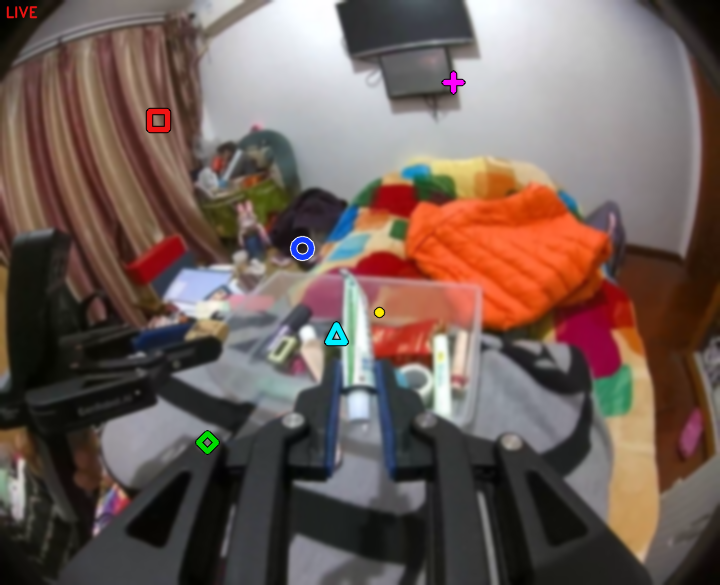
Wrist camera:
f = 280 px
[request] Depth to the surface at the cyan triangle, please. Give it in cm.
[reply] 28.2 cm
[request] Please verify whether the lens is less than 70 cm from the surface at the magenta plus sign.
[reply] No
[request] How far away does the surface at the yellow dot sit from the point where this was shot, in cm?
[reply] 33.2 cm
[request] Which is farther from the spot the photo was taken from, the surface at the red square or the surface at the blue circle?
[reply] The surface at the red square
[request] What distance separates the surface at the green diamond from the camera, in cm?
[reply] 6.3 cm
